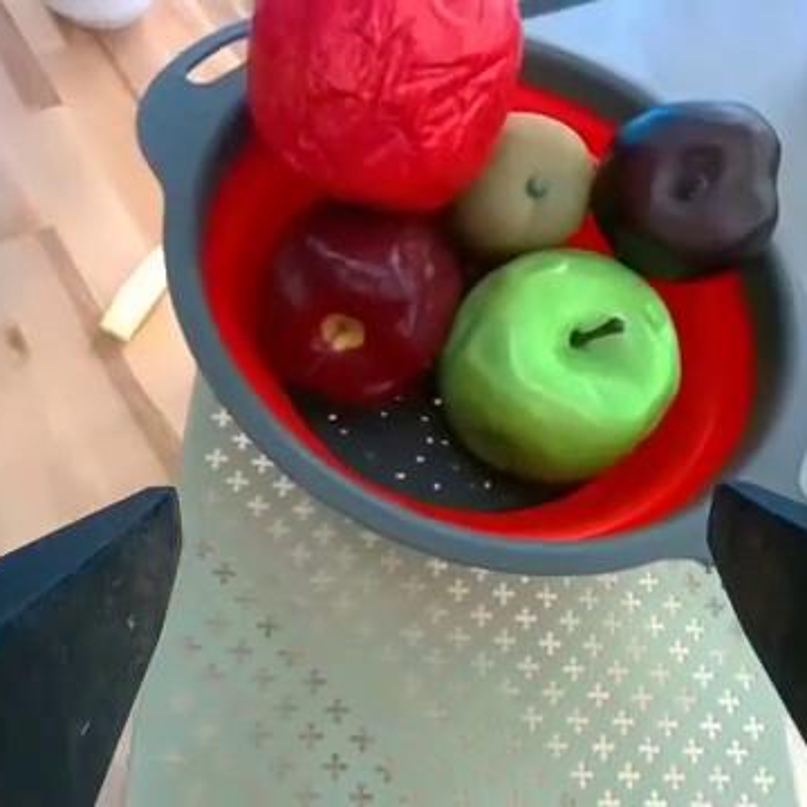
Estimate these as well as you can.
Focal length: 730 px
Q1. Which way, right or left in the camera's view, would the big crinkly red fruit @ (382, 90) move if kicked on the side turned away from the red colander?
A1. Right.

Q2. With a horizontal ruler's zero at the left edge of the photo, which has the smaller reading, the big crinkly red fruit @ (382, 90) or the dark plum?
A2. The big crinkly red fruit.

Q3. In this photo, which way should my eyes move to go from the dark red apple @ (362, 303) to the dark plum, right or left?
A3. Right.

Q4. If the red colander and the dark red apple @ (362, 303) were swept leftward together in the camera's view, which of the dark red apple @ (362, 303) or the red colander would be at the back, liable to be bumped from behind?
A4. The red colander.

